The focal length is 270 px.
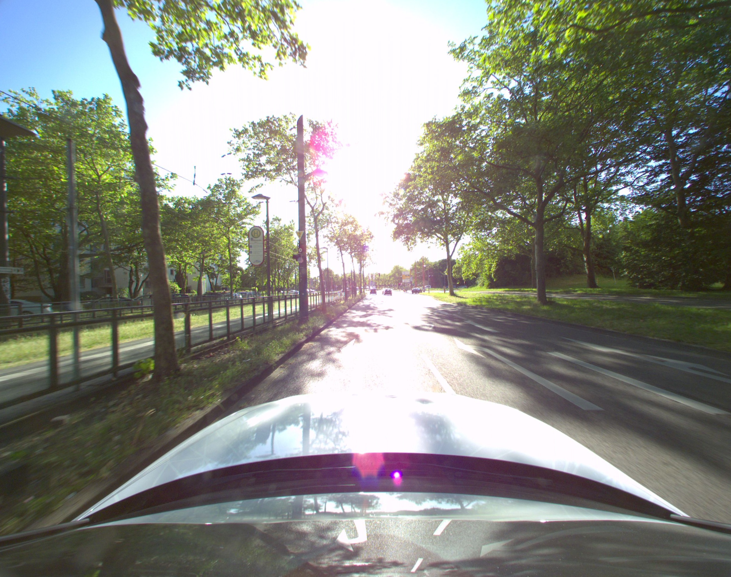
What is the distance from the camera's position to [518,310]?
1437 centimetres

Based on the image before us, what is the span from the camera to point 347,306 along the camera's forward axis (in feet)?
64.4

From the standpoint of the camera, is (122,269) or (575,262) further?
(122,269)

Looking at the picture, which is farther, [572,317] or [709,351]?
[572,317]

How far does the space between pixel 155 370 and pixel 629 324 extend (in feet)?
39.7

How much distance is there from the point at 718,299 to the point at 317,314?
18913mm

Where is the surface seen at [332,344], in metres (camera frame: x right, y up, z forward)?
(-1.08, -1.59, 7.69)

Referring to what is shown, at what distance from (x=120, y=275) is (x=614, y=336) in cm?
6025

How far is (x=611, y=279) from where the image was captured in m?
38.8

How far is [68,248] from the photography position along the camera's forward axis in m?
3.25

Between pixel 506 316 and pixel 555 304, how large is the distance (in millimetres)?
3147

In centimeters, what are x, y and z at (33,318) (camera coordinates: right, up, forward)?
(-350, -32, 284)

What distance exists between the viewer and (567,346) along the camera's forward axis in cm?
690

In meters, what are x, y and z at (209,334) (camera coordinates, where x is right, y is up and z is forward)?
(-3.42, -1.00, 5.80)

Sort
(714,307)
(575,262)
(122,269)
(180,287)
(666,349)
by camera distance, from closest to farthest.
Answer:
(666,349) → (714,307) → (575,262) → (122,269) → (180,287)

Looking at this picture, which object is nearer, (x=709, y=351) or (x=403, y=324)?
(x=709, y=351)

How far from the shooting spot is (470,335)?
28.1 feet

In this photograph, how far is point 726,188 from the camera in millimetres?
16354

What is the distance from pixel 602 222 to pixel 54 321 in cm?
3837

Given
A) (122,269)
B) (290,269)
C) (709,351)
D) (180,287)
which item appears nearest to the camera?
(709,351)

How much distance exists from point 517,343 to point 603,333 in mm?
3431

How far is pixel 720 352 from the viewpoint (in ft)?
18.5

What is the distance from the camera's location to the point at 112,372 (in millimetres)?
3666
